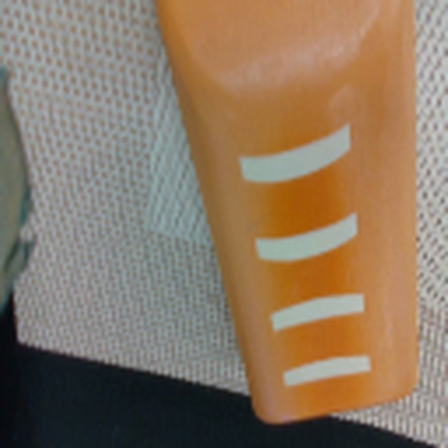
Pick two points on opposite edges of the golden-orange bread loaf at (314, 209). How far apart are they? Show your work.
True size ≈ 4.4 cm
Edge pixels: (206, 211), (413, 209)
Size in pixels = √((413 − 206)² + (211 − 209)²) = 207 px
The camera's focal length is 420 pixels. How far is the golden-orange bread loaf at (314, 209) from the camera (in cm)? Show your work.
Distance from the camera = focal length × true size ÷ size in pixels = 420 × 4.4 ÷ 207 = 8.9 cm
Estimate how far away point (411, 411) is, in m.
0.143
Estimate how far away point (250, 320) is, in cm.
10.5
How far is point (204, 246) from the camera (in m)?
0.125
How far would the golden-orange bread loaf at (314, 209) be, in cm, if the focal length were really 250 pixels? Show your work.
Distance from the camera = focal length × true size ÷ size in pixels = 250 × 4.4 ÷ 207 = 5.3 cm
